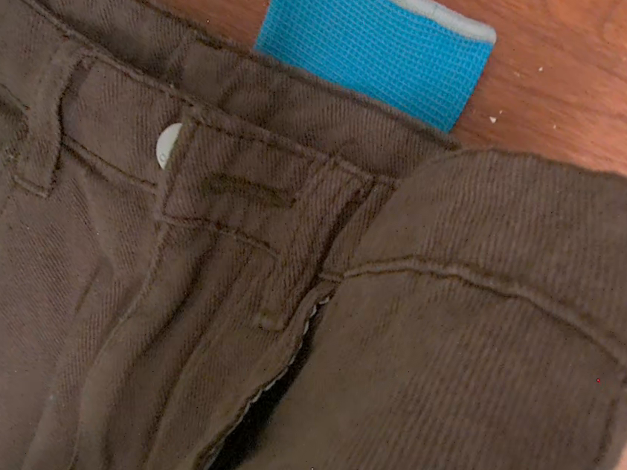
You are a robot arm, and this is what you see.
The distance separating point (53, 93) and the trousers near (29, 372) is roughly 108 mm.
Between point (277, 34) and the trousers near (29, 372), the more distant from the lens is the trousers near (29, 372).
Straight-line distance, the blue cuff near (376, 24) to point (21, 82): 135 mm.
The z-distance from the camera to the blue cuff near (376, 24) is 171 mm.
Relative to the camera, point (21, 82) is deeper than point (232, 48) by 29 mm.
